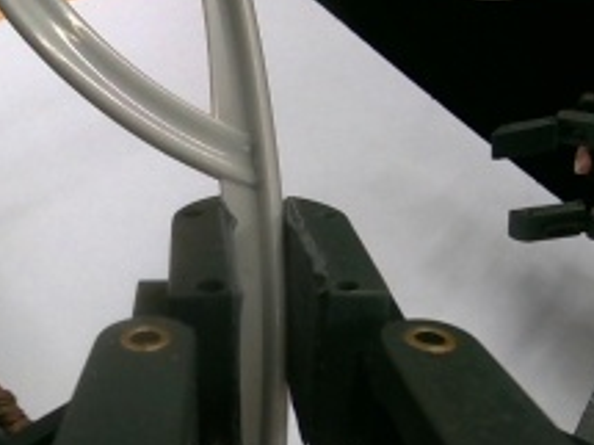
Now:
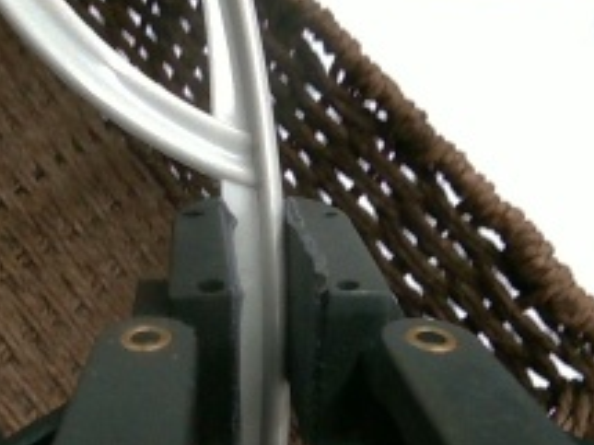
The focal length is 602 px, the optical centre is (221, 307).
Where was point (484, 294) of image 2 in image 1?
out of view
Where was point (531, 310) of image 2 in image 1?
out of view
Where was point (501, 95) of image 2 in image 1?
hidden
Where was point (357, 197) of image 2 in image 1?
out of view
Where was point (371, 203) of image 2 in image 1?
out of view
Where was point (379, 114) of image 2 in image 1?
out of view
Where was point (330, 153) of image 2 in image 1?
out of view
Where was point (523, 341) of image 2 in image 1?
out of view
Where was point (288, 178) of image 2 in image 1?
out of view
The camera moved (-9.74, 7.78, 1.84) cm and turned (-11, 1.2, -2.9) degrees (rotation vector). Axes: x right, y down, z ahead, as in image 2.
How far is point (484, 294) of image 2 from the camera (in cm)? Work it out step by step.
In image 1: out of view, so can't triangulate
Estimated depth ≈ 18.2 cm
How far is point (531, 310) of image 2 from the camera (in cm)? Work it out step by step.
In image 1: out of view, so can't triangulate
Estimated depth ≈ 17.3 cm
